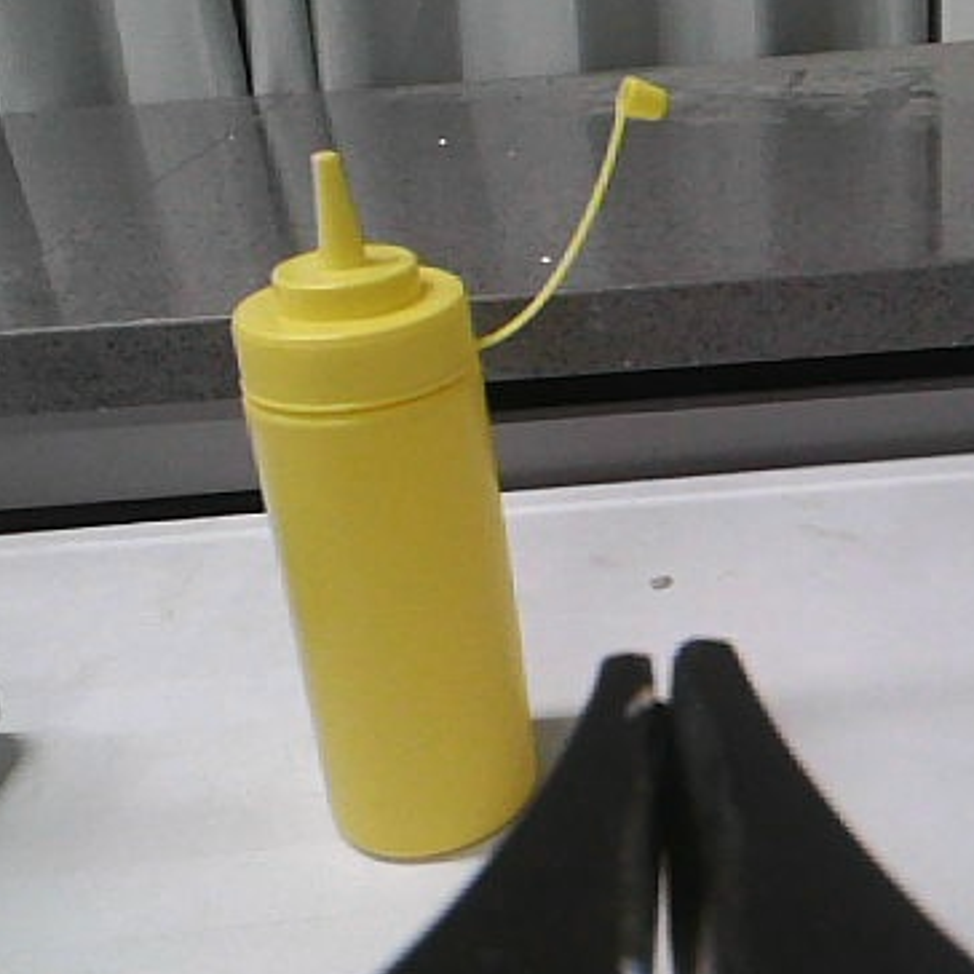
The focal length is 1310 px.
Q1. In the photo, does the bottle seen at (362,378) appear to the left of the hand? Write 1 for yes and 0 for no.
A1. 1

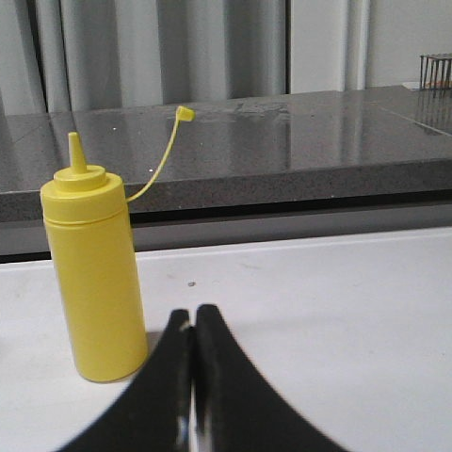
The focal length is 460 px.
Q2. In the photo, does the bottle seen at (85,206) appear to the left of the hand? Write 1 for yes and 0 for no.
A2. 1

